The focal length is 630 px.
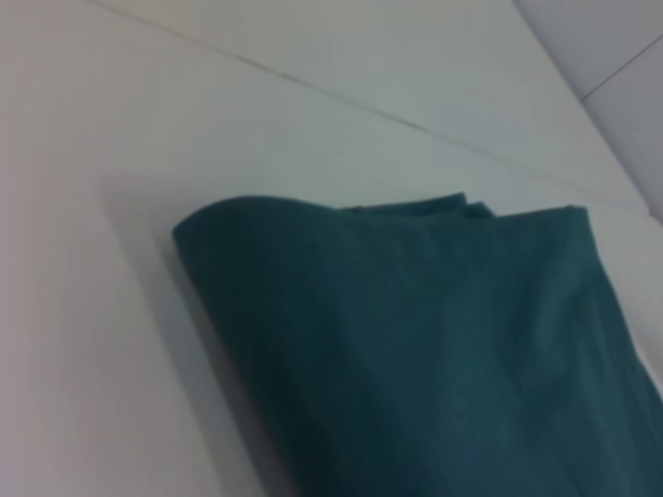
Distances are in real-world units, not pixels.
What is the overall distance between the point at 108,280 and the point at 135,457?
0.06 m

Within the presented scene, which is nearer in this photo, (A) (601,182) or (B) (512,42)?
(A) (601,182)

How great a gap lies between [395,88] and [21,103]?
29.7 centimetres

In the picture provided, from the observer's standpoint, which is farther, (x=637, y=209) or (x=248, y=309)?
(x=637, y=209)

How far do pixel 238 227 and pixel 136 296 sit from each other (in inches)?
1.60

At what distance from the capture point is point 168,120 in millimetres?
275

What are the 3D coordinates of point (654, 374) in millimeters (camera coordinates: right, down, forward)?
(247, 91, 479)

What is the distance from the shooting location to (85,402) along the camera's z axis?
0.18m

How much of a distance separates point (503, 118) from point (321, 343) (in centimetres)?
46.7

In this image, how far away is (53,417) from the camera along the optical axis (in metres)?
0.17

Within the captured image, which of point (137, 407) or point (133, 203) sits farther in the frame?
point (133, 203)

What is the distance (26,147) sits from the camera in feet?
0.71

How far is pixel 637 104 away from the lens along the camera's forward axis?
2.693 feet

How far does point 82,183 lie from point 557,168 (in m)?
0.51

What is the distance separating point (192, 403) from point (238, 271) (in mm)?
44

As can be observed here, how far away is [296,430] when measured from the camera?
0.20m

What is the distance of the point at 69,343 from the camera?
18.5cm

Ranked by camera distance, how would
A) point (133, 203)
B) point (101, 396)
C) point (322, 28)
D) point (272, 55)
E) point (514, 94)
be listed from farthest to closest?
point (514, 94), point (322, 28), point (272, 55), point (133, 203), point (101, 396)

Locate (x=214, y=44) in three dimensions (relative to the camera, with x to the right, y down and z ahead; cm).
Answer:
(-5.9, -11.2, 33.9)

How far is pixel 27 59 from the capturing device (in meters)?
0.24

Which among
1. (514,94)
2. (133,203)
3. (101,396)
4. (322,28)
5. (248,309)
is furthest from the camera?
(514,94)

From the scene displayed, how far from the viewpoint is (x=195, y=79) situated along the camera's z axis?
1.008 ft

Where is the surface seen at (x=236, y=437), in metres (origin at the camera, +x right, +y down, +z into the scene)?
(-0.028, 0.059, 0.202)
